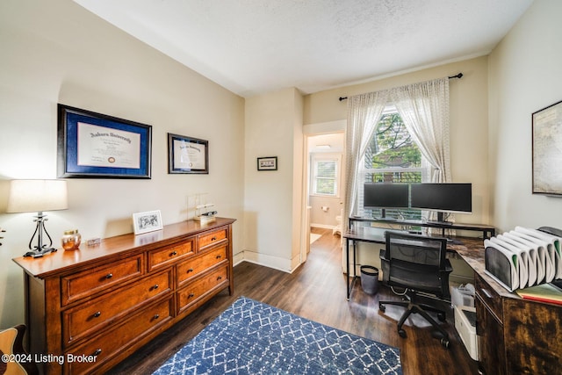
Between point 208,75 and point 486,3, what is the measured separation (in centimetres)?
296

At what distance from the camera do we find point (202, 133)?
281 cm

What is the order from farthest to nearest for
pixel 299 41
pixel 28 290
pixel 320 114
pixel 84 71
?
pixel 320 114, pixel 299 41, pixel 84 71, pixel 28 290

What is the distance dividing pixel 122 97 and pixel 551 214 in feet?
12.3

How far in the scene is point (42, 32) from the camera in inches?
58.5

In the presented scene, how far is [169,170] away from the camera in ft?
7.84

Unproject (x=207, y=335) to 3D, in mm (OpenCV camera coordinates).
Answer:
(-687, 1382, 1854)

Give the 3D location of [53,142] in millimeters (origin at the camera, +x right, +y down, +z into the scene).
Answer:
(-1779, -350, 1545)

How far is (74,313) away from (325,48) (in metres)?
3.15

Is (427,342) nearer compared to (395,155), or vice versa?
(427,342)

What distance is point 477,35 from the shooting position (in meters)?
2.02

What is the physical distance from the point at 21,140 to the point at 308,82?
3.04 meters

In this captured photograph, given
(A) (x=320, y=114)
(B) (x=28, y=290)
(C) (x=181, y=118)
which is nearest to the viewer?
(B) (x=28, y=290)

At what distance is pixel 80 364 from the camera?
129cm

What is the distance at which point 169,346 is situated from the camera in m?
1.74

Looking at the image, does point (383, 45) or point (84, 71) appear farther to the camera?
point (383, 45)

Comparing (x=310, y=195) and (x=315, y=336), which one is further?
(x=310, y=195)

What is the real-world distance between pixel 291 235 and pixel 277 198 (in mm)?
649

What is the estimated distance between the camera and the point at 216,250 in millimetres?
2363

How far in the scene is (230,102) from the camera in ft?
10.7

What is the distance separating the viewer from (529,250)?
115cm

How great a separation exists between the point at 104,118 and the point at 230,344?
233 centimetres

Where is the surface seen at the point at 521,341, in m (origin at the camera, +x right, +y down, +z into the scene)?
(1.33, 0.85, 1.09)
